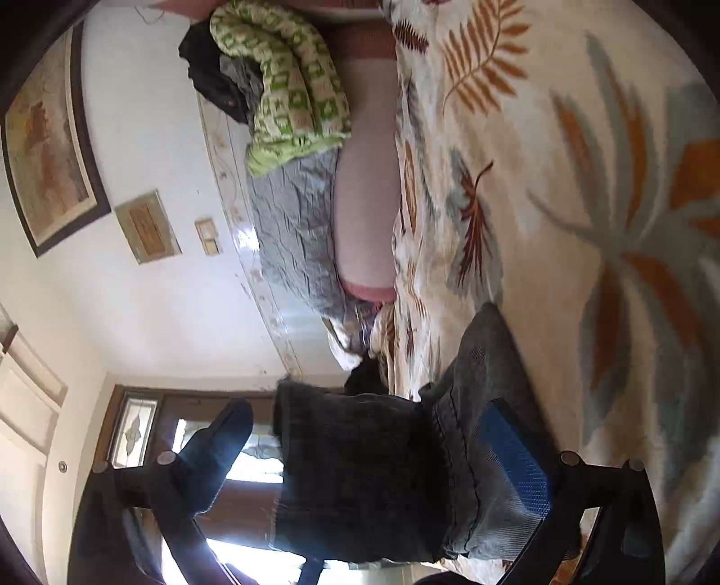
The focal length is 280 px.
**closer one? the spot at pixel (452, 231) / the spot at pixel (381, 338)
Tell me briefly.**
Pretty sure it's the spot at pixel (452, 231).

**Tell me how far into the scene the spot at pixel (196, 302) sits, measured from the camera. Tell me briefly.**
Maybe 121.3 centimeters.

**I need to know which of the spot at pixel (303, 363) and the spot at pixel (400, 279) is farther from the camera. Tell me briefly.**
It's the spot at pixel (303, 363).

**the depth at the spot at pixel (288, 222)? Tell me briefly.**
It's about 70.2 centimeters away.

